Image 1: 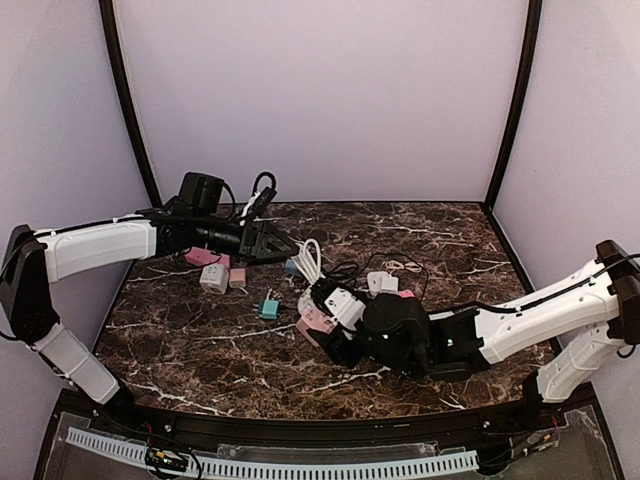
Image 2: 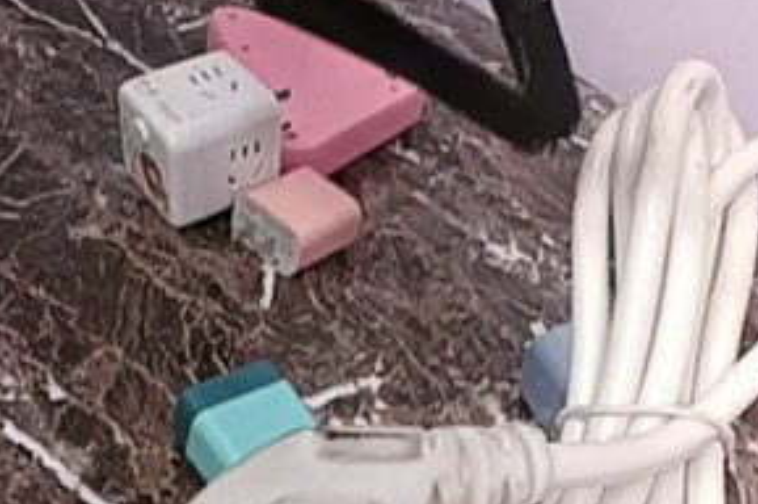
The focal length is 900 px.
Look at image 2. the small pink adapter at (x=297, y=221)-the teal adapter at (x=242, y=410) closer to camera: the teal adapter
